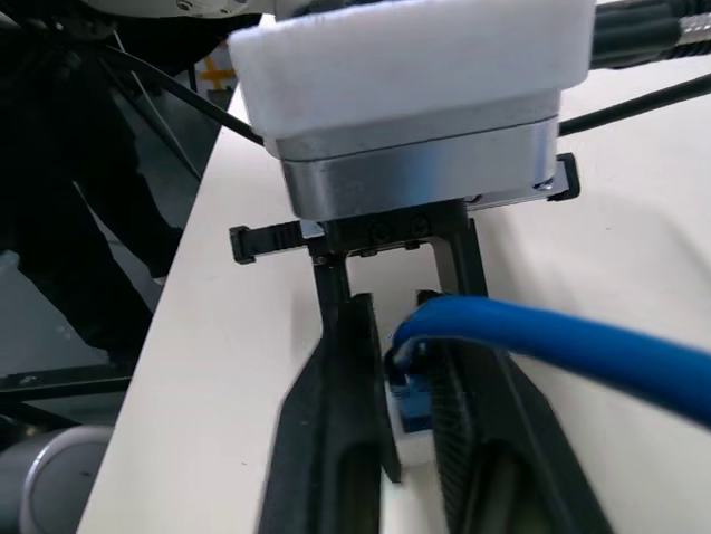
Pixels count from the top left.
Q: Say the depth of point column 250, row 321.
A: The depth is 19.2 centimeters.
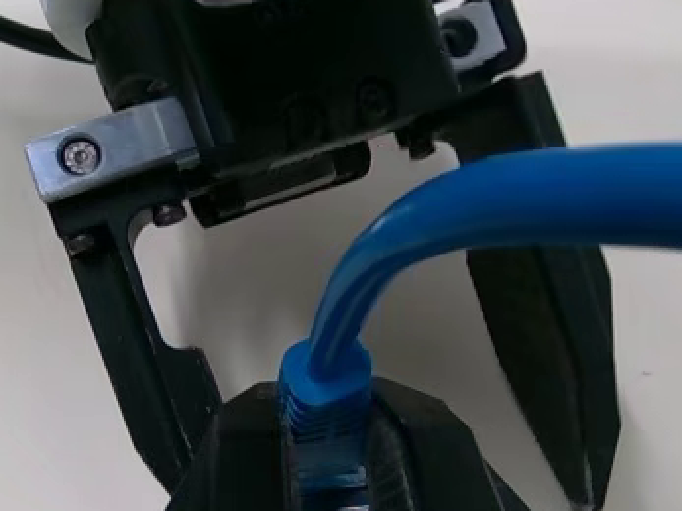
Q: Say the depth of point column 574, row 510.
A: The depth is 14.5 centimeters.
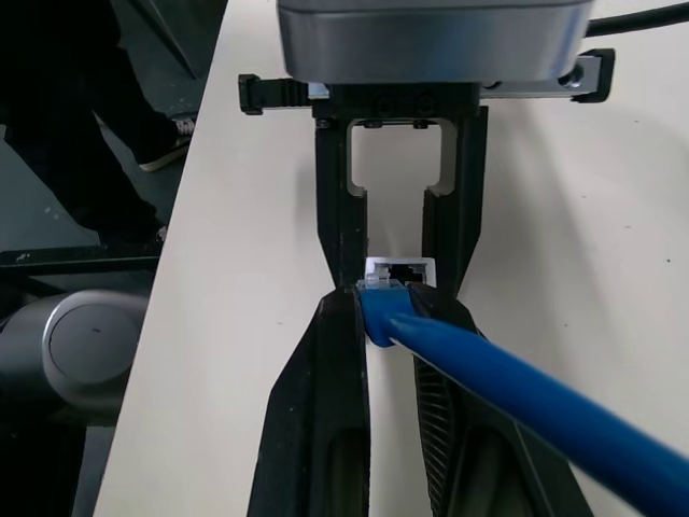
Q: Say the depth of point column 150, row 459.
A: The depth is 13.8 centimeters.
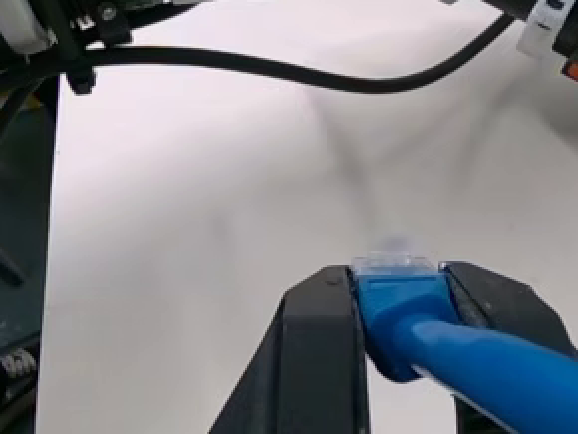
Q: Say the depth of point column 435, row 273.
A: The depth is 8.9 centimeters.
